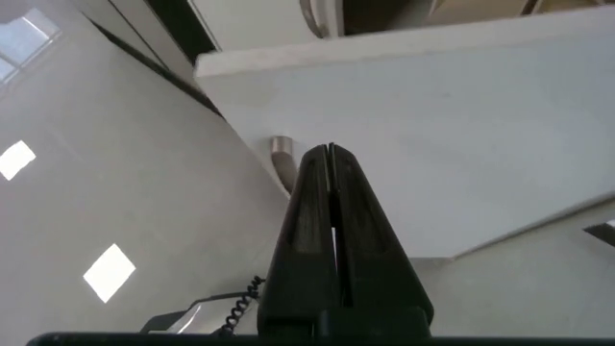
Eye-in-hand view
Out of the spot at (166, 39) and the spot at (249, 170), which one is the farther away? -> spot at (249, 170)
